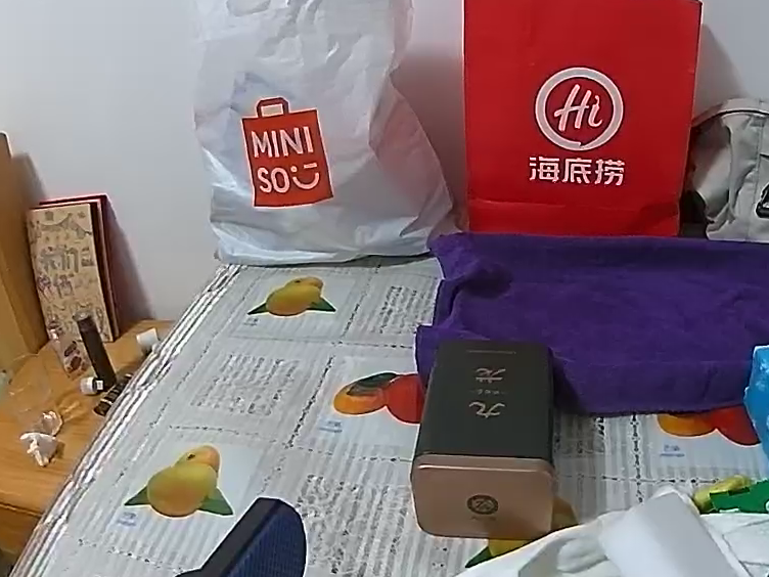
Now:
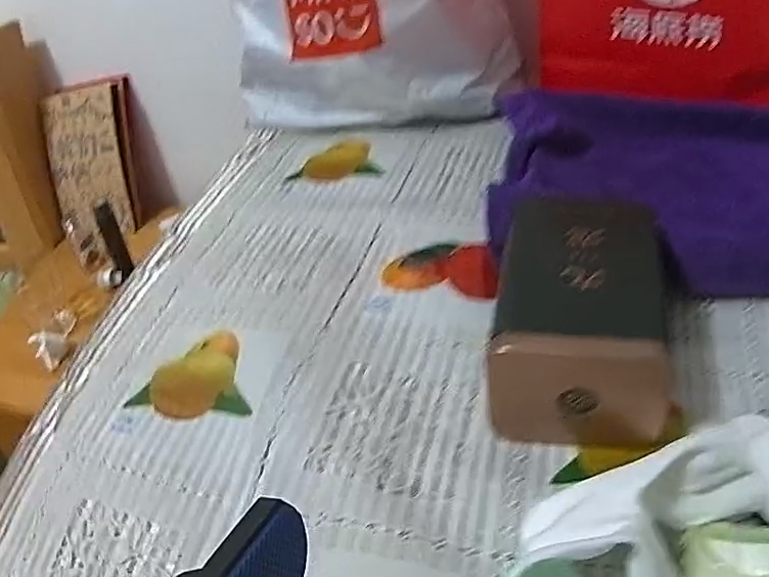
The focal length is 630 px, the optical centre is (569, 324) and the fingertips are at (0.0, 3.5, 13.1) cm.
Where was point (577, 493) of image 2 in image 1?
[476, 572]
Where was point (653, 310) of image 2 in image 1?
[541, 434]
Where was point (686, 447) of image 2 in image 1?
[558, 537]
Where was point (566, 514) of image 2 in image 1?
out of view
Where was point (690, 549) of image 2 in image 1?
out of view
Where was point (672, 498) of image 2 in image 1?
[550, 576]
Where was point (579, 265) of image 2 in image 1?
[484, 398]
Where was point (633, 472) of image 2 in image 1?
[518, 555]
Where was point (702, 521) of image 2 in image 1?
out of view
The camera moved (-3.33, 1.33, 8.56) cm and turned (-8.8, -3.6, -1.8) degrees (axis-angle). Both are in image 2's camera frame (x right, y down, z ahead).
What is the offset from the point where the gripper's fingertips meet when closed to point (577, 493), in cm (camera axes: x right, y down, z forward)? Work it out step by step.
Match in image 1: (476, 572)
Lens distortion: too large to triangulate
Estimated depth ≈ 22.4 cm
Right of the camera ≈ 0.3 cm
Down from the camera ≈ 6.2 cm
From the fingertips = (right, down, depth) − fingertips = (0.3, 6.2, 22.4) − (0.0, 3.5, 13.1) = (0.3, 2.7, 9.3) cm
Is that point where the fingertips would close? no
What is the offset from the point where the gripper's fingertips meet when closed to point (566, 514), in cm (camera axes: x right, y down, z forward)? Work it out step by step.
Match in image 1: out of view, so can't triangulate
Estimated depth ≈ 21.5 cm
Right of the camera ≈ -0.1 cm
Down from the camera ≈ 6.7 cm
From the fingertips = (right, down, depth) − fingertips = (-0.1, 6.7, 21.5) − (0.0, 3.5, 13.1) = (-0.1, 3.2, 8.4) cm
Is that point where the fingertips would close? no
